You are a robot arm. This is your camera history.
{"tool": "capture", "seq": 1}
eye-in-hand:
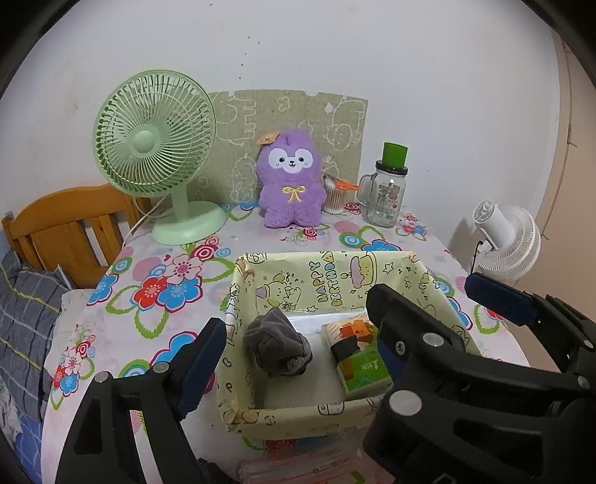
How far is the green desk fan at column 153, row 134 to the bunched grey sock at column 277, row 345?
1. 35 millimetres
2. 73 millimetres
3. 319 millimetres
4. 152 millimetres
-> 3. 319 millimetres
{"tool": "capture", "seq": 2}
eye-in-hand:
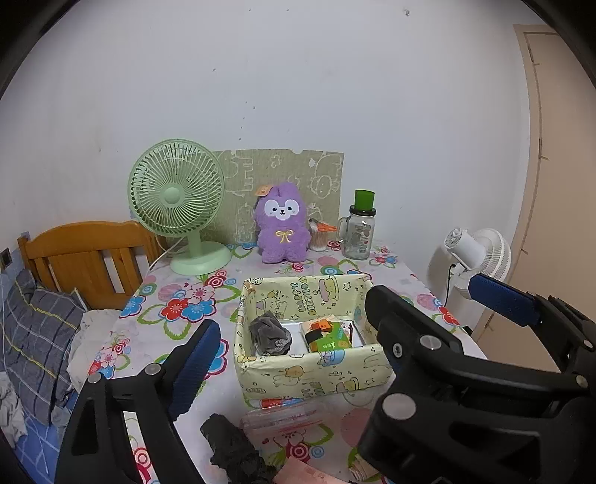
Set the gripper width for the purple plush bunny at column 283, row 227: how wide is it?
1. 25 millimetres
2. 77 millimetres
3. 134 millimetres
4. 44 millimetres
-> 3. 134 millimetres
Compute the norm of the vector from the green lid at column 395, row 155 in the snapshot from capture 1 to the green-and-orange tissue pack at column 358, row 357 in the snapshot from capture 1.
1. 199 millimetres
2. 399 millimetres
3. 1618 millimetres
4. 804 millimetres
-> 2. 399 millimetres
